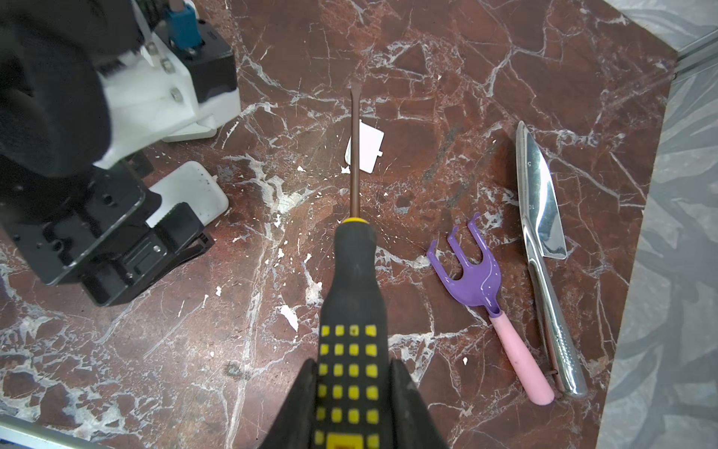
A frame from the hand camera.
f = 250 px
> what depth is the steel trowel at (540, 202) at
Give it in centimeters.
30.6 cm
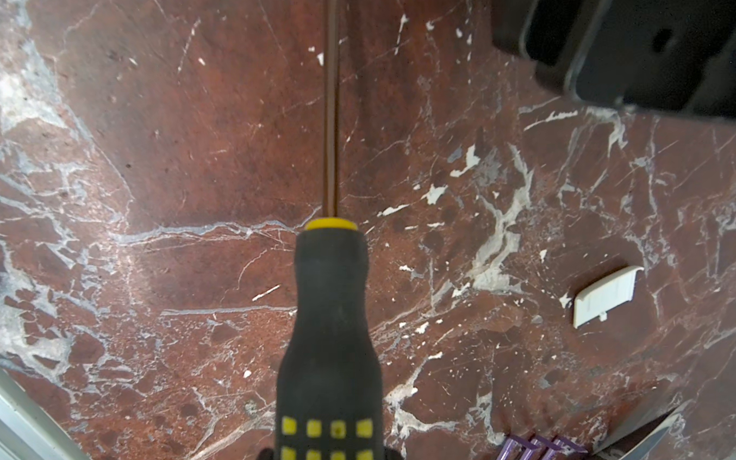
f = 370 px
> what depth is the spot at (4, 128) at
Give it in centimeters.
11.7 cm
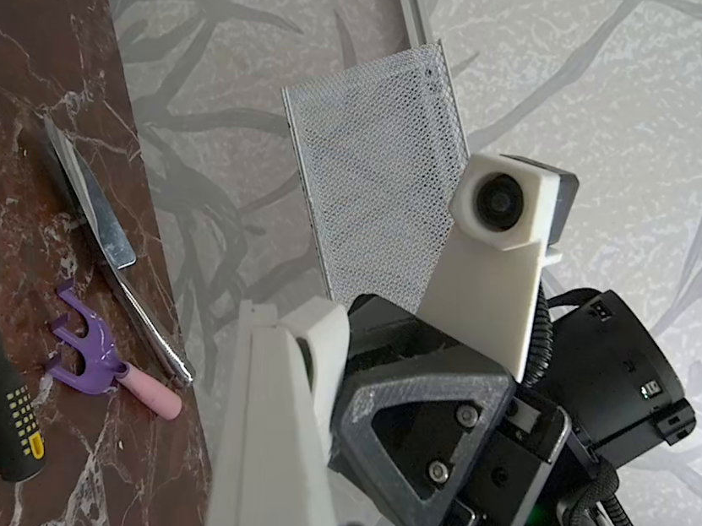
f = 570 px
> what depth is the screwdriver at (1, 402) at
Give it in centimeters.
33.4 cm
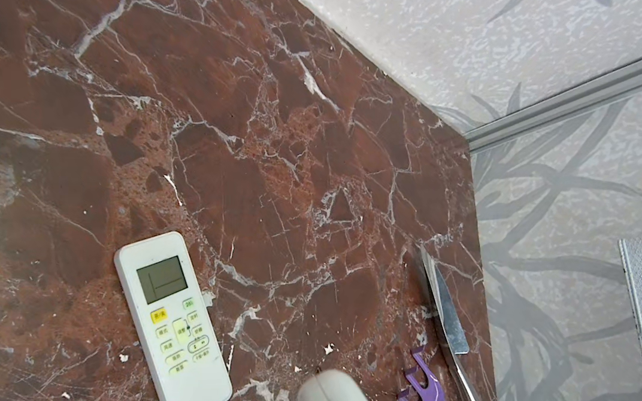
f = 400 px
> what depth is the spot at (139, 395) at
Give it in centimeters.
25.9 cm
